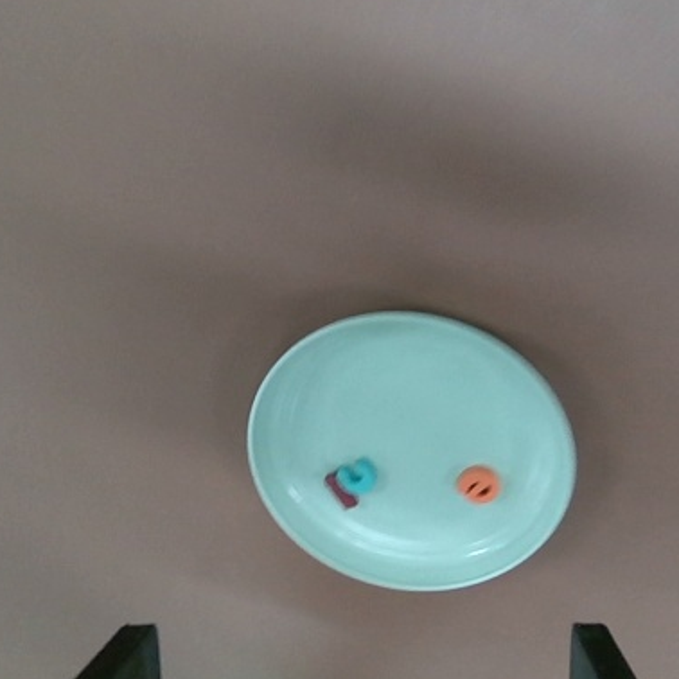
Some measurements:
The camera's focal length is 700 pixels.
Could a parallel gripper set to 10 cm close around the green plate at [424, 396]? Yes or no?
No.
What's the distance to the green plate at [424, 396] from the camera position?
Approximately 16.6 in.
